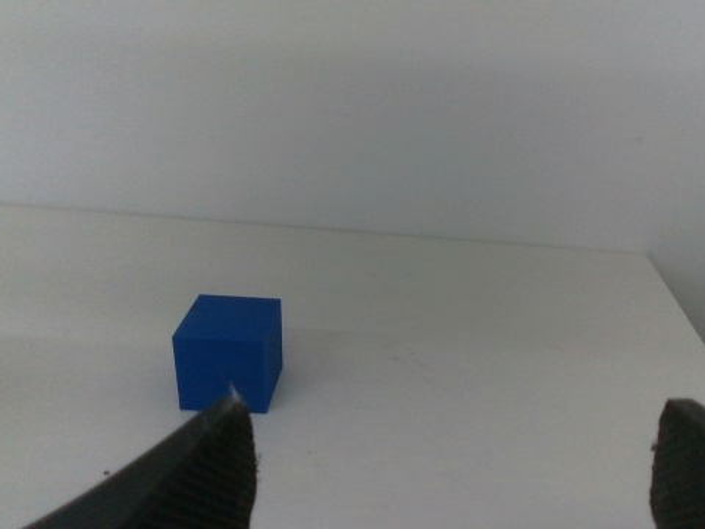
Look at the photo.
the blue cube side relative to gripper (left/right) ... Left
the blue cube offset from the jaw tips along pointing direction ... 0.233 metres
